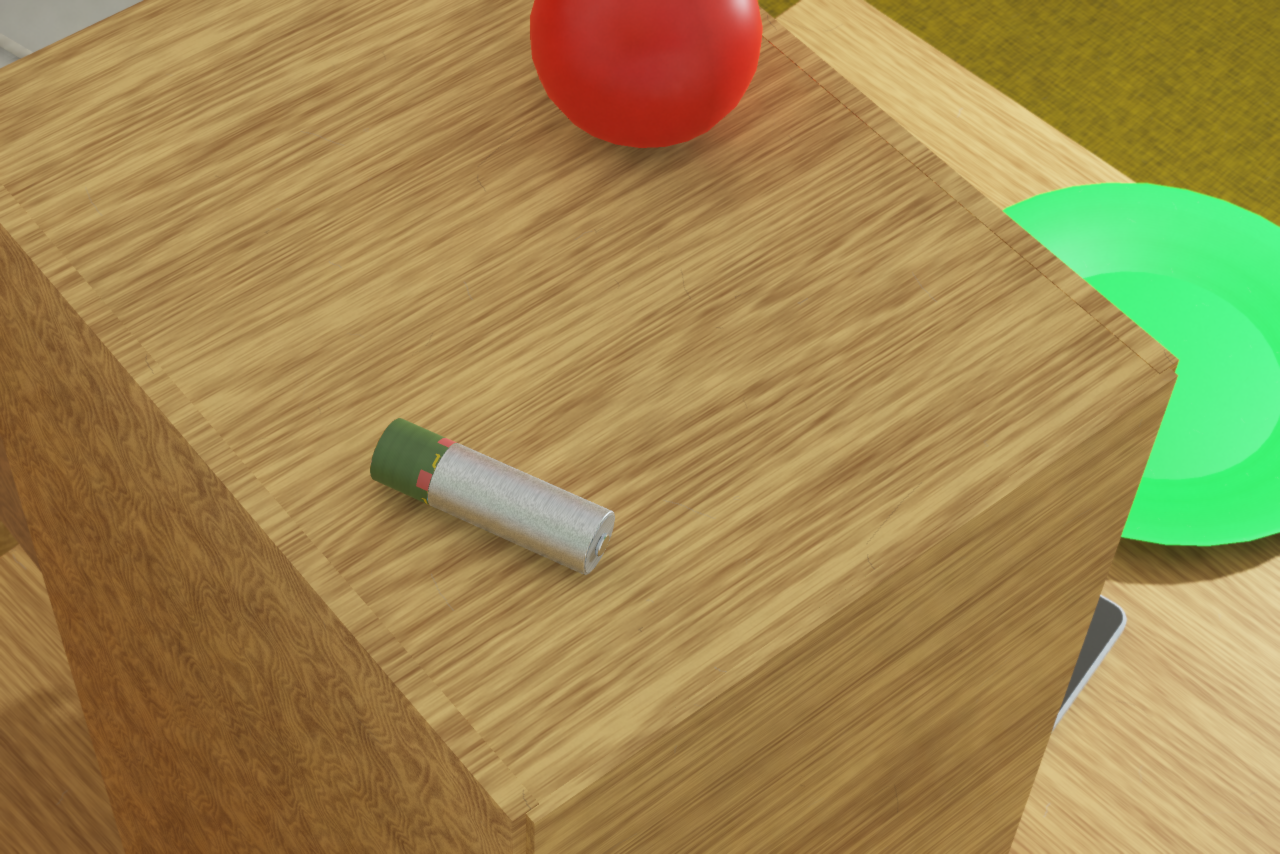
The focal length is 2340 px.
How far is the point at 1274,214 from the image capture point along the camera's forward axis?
2283 millimetres

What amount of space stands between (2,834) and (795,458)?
1.974ft

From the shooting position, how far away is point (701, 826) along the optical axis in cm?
65.5

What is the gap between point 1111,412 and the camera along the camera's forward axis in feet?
2.163

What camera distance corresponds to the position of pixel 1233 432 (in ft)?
4.175

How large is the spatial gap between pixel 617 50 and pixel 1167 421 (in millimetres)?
684

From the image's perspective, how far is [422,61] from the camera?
2.408 ft

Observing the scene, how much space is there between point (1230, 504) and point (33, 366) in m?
0.705

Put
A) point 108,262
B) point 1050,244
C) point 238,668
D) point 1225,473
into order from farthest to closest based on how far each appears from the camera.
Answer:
point 1050,244 → point 1225,473 → point 238,668 → point 108,262

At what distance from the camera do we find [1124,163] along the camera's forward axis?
2.317 meters

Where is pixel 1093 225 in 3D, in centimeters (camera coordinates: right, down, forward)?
(26.2, -11.6, 134.9)

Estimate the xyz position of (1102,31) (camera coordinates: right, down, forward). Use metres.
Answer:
(0.482, -0.412, 2.432)

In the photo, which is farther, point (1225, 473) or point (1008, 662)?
point (1225, 473)

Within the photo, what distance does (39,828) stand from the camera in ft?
3.628

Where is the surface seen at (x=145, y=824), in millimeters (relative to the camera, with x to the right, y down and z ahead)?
(-215, 172, 1013)

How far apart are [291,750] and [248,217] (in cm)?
16.6

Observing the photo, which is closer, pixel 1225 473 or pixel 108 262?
pixel 108 262

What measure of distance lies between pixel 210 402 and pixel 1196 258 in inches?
32.51

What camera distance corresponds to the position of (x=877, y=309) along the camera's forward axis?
67.9cm

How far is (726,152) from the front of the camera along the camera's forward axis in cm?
71.5

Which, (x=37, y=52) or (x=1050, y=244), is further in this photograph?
(x=1050, y=244)

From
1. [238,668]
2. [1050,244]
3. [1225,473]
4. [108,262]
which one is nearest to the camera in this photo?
[108,262]

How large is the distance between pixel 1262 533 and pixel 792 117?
22.81 inches
